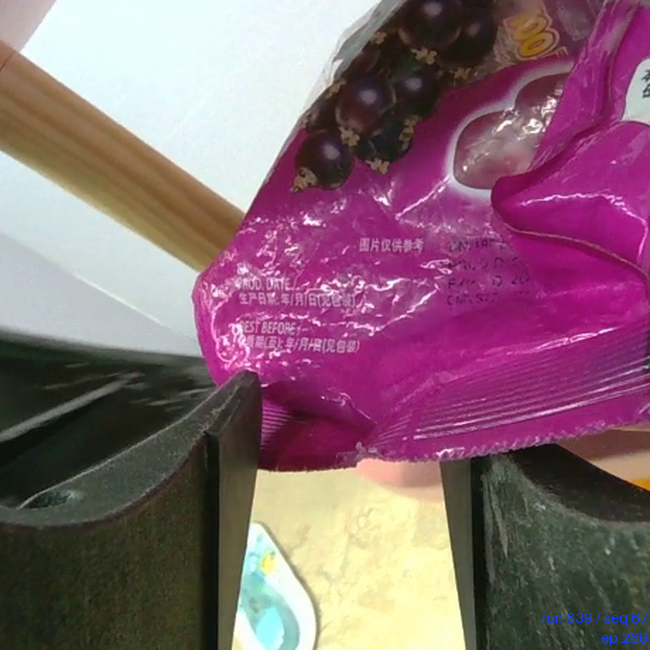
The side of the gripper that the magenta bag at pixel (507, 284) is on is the right.
